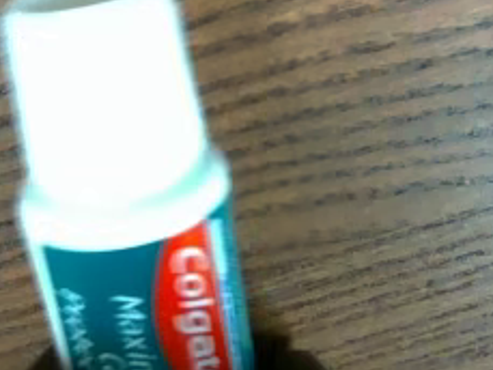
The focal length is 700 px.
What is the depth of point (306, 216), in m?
0.089
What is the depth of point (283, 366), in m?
0.089
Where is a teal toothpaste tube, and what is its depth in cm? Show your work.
Location: (123, 209)
Edges: (32, 264), (230, 234)
Apparent span = sqrt((230 - 32)^2 + (264 - 234)^2) = 200 px
Real span ≈ 2.3 cm
Depth = focal length * real span / apparent span = 700 * 2.3 / 200 = 8.0 cm
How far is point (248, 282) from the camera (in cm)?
9.2
